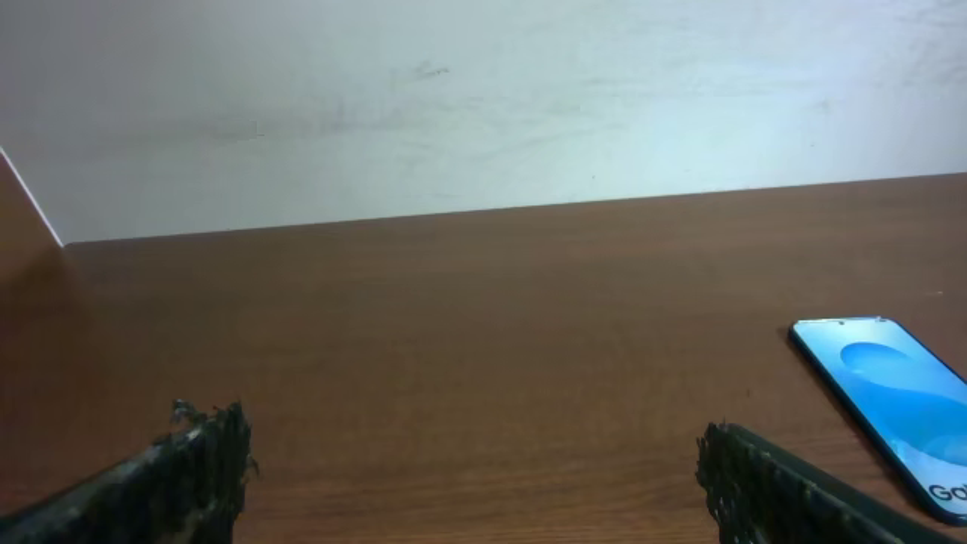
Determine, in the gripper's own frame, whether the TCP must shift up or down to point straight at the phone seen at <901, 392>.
down
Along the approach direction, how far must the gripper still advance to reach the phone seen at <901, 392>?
173 mm
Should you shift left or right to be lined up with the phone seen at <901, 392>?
right
